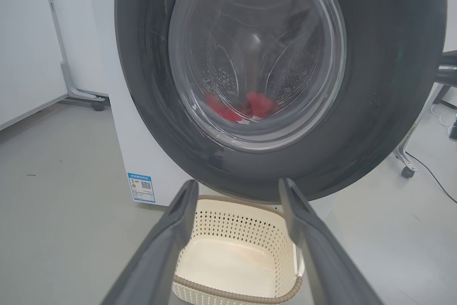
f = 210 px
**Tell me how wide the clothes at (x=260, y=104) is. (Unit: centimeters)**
5.1 centimeters

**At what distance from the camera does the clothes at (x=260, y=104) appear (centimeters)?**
48.7 centimeters

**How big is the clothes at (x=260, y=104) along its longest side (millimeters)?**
73 millimeters

